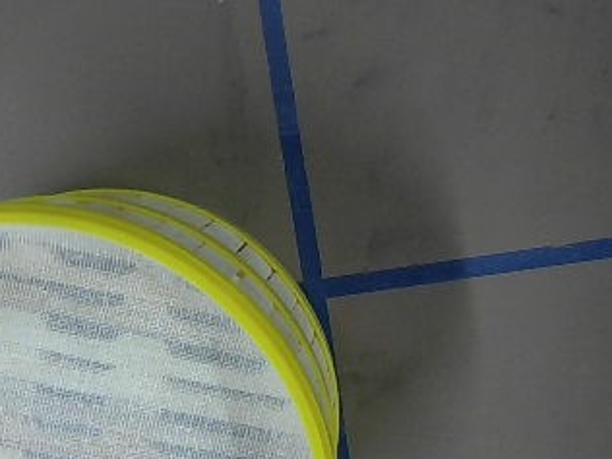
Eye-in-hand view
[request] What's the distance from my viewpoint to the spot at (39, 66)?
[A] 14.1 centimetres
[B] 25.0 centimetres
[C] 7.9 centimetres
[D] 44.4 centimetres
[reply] D
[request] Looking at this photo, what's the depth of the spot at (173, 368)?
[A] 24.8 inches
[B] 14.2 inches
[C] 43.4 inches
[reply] B
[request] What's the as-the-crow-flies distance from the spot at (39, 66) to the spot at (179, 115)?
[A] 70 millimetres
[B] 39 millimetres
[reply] A
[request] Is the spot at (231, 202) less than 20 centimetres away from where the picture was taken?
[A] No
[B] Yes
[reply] A
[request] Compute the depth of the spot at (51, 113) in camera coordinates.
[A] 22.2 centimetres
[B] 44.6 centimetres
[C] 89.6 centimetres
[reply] B
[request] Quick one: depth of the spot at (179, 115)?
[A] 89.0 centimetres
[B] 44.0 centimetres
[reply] B
